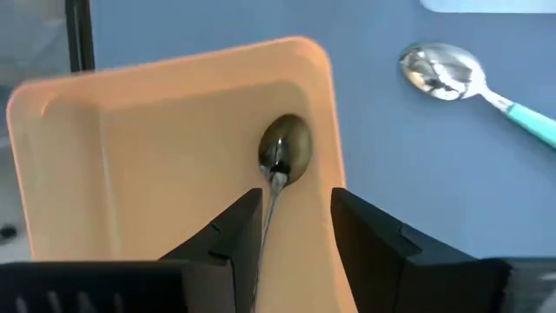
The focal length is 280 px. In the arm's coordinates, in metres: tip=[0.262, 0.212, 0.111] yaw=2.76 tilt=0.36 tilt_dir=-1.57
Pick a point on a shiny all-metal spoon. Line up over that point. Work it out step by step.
Shiny all-metal spoon: at (283, 155)
Spot straight below the gripper: (309, 178)
Gap right in the picture ≈ -0.018 m
Gap up in the picture ≈ 0.018 m
Picture right, in the arm's axes = (cos(yaw), sin(yaw)) = (cos(2.76), sin(2.76)) = (-0.928, 0.372)
Picture up, in the arm's axes = (-sin(yaw), cos(yaw)) = (-0.372, -0.928)
Move = gap right × picture right + gap up × picture up = -0.018 × (-0.928, 0.372) + 0.018 × (-0.372, -0.928) = (0.010, -0.023) m
Target = tip + move = (0.262, 0.212) + (0.010, -0.023) = (0.272, 0.189) m
Length of the move = √(0.010² + (-0.023)²) = 0.025 m
Lined up to begin with (within 0.02 m)? 0.025 ≥ 0.02, so no
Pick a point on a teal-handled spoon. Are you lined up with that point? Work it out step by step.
Teal-handled spoon: at (468, 83)
Spot straight below the gripper: (309, 178)
Gap right in the picture ≈ 0.114 m
Gap up in the picture ≈ 0.071 m
Picture right, in the arm's axes = (cos(yaw), sin(yaw)) = (cos(2.76), sin(2.76)) = (-0.928, 0.372)
Picture up, in the arm's axes = (-sin(yaw), cos(yaw)) = (-0.372, -0.928)
Move = gap right × picture right + gap up × picture up = 0.114 × (-0.928, 0.372) + 0.071 × (-0.372, -0.928) = (-0.132, -0.023) m
Target = tip + move = (0.262, 0.212) + (-0.132, -0.023) = (0.130, 0.189) m
Length of the move = √((-0.132)² + (-0.023)²) = 0.134 m
Lined up (within 0.02 m)? 0.134 ≥ 0.02, so no
